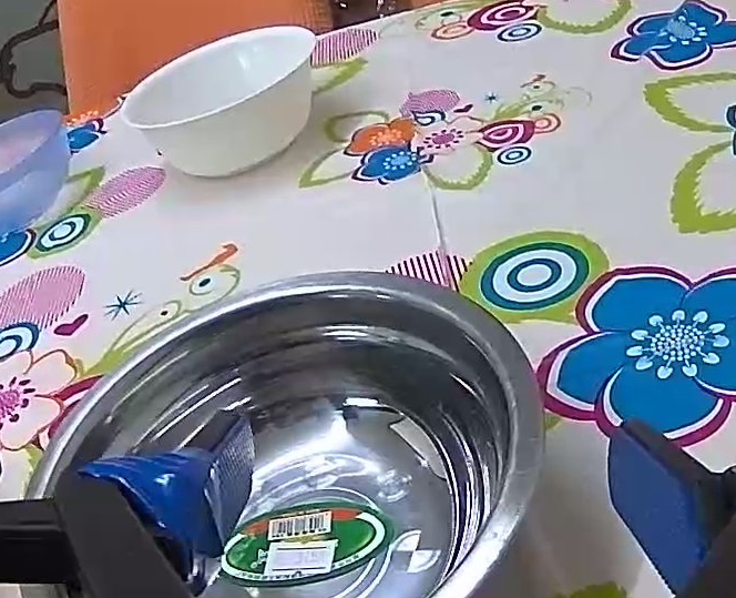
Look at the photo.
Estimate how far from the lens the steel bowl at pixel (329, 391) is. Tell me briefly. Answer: Depth: 26.6 centimeters.
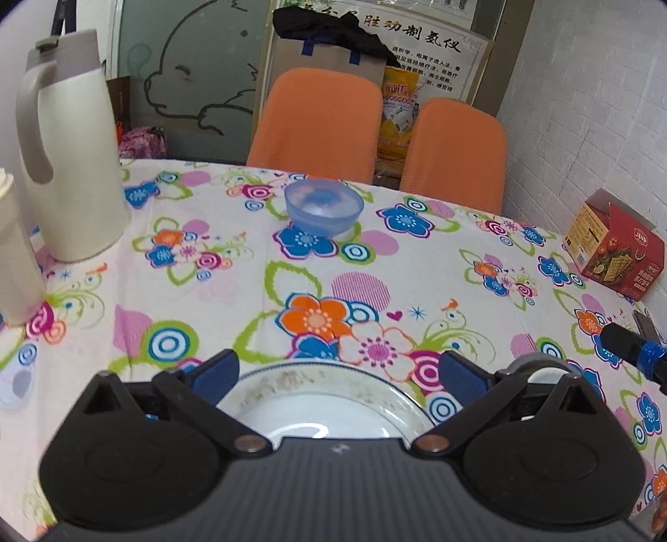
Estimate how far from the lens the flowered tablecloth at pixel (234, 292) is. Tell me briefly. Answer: Depth: 29.9 centimeters.
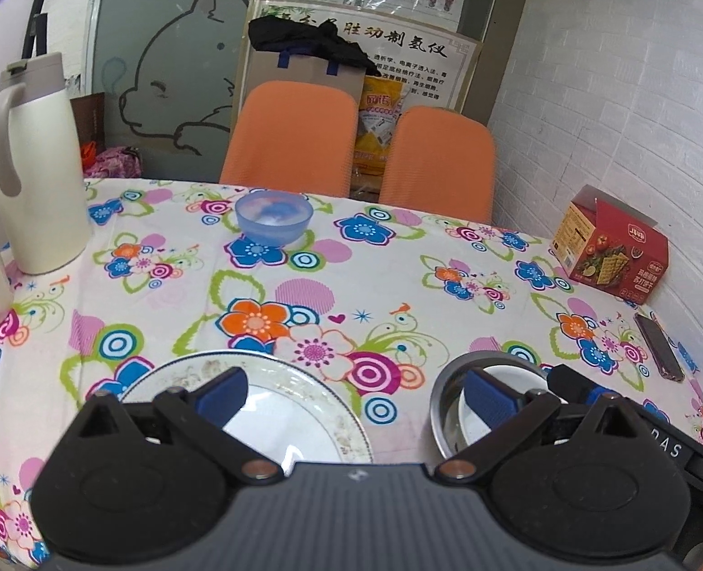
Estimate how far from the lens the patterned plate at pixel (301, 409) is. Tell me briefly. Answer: Depth: 23.1 centimeters.
